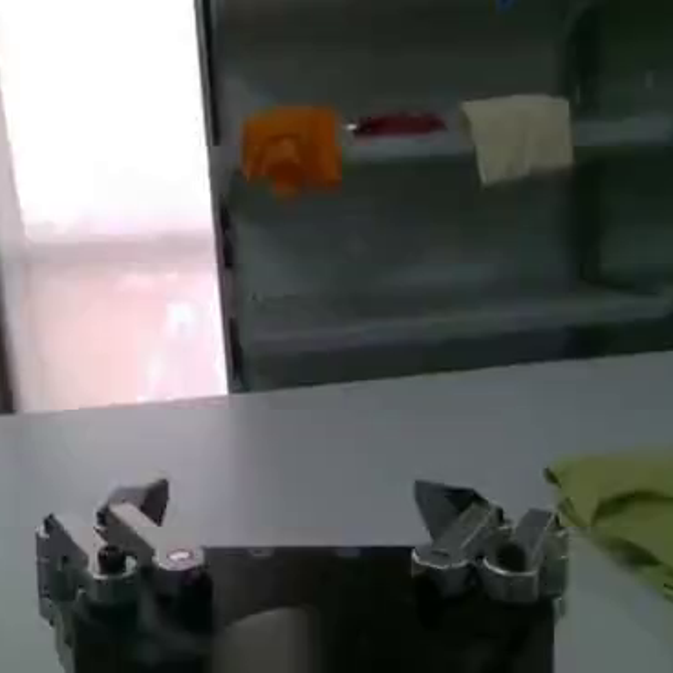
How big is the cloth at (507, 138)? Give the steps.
Actual size ≈ 19.2 cm
Opposite edges: (473, 143), (569, 131)
Apparent size = √((569 − 473)² + (143 − 131)²) = 97 px
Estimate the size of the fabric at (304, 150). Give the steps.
Actual size ≈ 18.3 cm
Opposite edges: (241, 155), (340, 148)
Apparent size = √((340 − 241)² + (155 − 148)²) = 99 px
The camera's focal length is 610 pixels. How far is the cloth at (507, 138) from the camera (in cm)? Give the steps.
Depth = focal length × actual size / apparent size = 610 × 19.2 / 97 = 120.7 cm
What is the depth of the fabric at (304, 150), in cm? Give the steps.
Depth = focal length × actual size / apparent size = 610 × 18.3 / 99 = 112.8 cm
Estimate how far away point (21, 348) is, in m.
1.762
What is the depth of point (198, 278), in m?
1.715
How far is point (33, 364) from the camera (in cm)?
177.2
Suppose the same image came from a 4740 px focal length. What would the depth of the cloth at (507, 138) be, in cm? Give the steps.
Depth = focal length × actual size / apparent size = 4740 × 19.2 / 97 = 938.2 cm
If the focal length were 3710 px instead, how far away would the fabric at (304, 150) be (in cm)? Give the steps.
Depth = focal length × actual size / apparent size = 3710 × 18.3 / 99 = 685.8 cm
